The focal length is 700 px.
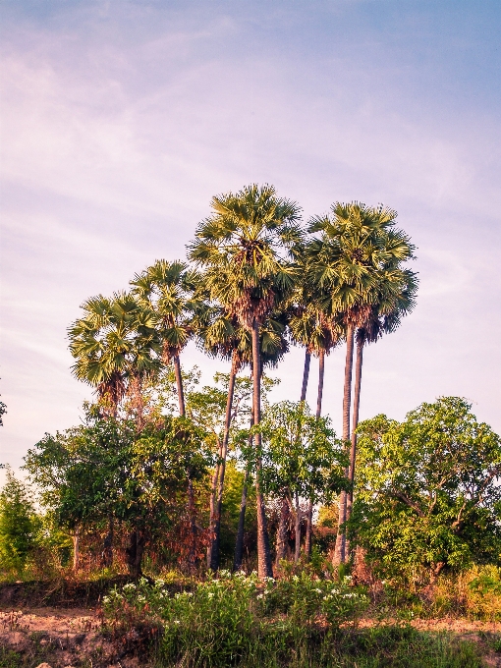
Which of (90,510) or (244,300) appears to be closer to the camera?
(90,510)

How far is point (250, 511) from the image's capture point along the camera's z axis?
1550 inches

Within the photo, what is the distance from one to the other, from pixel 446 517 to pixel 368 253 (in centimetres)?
1563

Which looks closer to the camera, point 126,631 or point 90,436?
point 126,631

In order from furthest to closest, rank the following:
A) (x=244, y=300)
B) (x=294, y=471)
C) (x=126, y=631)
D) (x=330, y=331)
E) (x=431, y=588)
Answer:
(x=330, y=331) > (x=244, y=300) > (x=294, y=471) > (x=431, y=588) > (x=126, y=631)

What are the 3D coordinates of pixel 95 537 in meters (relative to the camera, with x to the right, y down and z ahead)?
(-5.28, 6.95, 23.73)

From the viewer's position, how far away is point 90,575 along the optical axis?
22703mm

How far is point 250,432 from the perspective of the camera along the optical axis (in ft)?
89.9

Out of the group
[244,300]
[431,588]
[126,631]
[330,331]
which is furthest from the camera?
[330,331]

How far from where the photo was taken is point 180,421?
2525 centimetres

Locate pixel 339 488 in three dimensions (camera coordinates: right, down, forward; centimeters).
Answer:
(338, 588, 2644)

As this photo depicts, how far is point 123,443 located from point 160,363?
972 cm

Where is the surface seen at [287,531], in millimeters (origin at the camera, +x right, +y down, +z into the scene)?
(1709, 9185, 32281)

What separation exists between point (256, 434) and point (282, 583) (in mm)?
13810

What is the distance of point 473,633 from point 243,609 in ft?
19.1

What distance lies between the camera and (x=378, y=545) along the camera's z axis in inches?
875

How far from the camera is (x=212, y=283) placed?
3150cm

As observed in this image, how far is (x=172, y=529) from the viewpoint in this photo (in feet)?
76.2

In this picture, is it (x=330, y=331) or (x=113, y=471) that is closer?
(x=113, y=471)

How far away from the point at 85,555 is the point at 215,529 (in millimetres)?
10722

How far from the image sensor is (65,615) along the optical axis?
18.1 meters

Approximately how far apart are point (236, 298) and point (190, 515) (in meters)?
10.3

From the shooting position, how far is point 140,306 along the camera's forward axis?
36.1 meters
